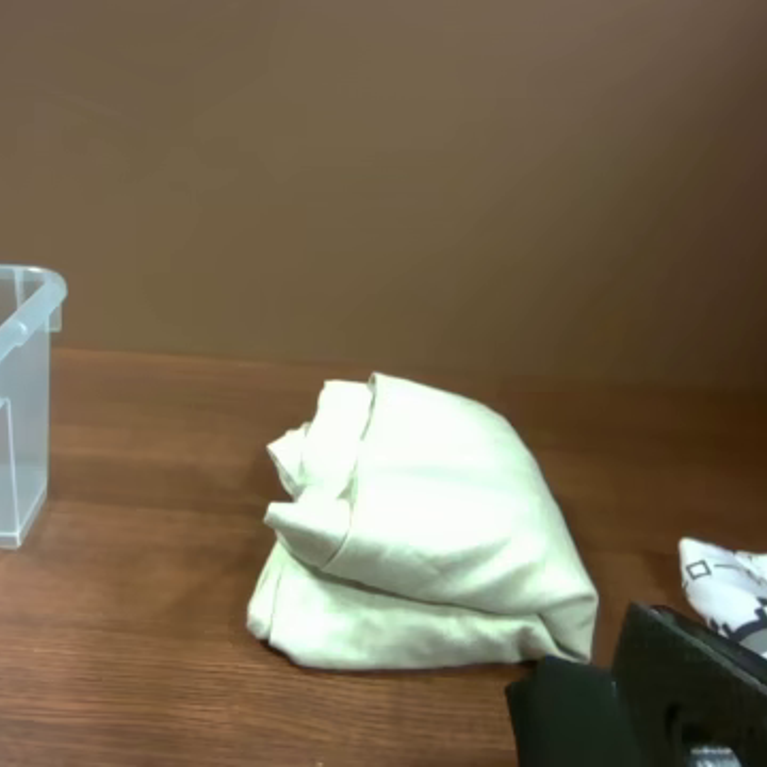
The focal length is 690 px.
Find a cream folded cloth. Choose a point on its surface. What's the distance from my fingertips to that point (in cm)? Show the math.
Where the fingertips would meet: pixel (299, 635), depth ~ 9.5 cm
Cream folded cloth: pixel (425, 523), depth ~ 33.1 cm
Ahead = object depth - fingertip depth = 33.1 - 9.5 = 23.6 cm
Right of the fingertips ~ 6.0 cm
Down from the fingertips ~ 3.3 cm
Straight-line distance = sqrt(ahead**2 + right**2 + down**2) = sqrt(23.6**2 + 6.0**2 + 3.3**2) = 24.6 cm
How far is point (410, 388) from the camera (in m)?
0.45
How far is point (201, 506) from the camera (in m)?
0.43
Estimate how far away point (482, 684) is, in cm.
32.3
